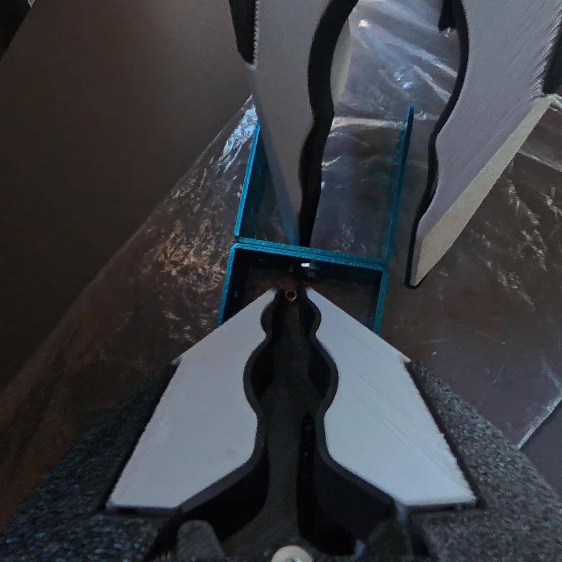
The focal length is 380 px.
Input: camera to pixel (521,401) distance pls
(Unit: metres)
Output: 0.137
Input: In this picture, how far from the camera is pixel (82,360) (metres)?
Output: 0.160
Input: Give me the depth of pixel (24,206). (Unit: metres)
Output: 0.179
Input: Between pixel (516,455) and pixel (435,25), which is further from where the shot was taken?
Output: pixel (435,25)
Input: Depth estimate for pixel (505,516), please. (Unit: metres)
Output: 0.055
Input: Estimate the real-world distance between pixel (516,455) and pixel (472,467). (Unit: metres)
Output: 0.010
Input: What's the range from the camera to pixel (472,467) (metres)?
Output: 0.064
